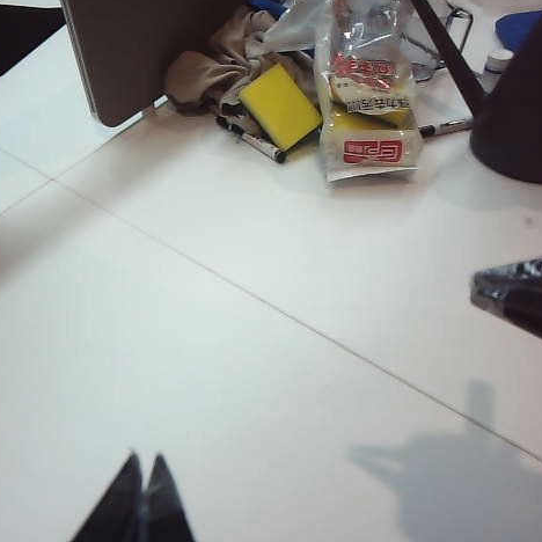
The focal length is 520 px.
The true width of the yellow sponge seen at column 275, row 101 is 4.0 inches.
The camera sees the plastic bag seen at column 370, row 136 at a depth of 25.6 inches.
